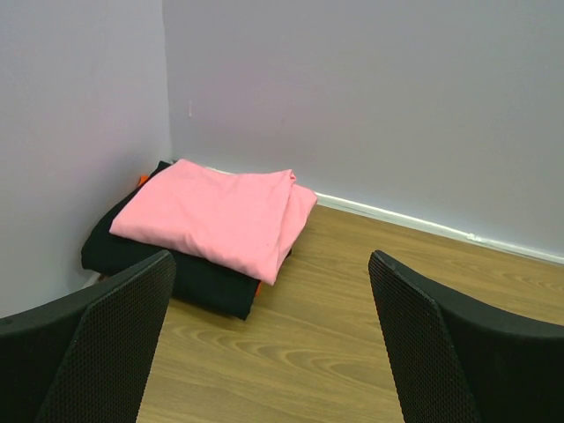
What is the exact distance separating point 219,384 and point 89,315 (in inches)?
13.62

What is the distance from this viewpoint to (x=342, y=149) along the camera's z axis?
624 mm

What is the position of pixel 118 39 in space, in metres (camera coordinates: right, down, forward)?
(-0.215, -0.229, 0.443)

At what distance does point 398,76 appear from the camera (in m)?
0.526

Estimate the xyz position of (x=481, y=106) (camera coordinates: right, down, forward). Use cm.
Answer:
(30.5, -16.9, 52.9)

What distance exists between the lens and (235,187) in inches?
21.14

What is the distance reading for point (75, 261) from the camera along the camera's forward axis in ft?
1.513

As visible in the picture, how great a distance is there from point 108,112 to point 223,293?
286 millimetres

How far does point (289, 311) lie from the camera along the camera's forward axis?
475 mm

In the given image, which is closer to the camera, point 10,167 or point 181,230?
point 10,167

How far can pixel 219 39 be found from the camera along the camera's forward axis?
21.43 inches

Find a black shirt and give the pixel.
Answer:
[133, 256]

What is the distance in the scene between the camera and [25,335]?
0.216 ft

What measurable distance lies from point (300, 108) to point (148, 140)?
0.874 feet

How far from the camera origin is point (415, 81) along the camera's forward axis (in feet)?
1.726

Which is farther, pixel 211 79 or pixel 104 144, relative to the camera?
pixel 211 79

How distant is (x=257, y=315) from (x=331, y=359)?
11.1cm

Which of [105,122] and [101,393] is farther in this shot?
[105,122]
